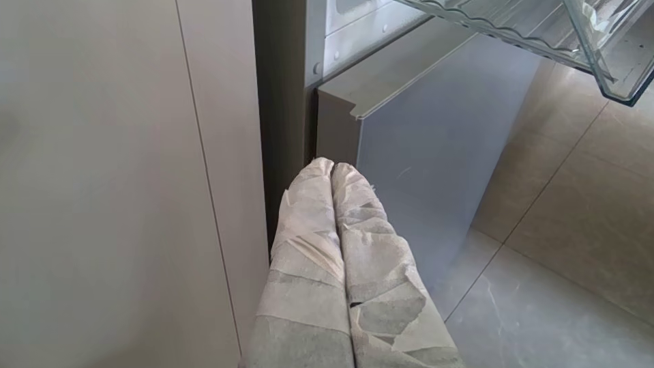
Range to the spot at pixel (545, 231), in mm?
about 1364 millimetres
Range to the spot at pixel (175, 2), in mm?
about 290 millimetres
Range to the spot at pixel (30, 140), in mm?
about 252 millimetres
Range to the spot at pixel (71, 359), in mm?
about 364 millimetres
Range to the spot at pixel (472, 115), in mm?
about 654 millimetres
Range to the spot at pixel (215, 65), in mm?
about 346 millimetres
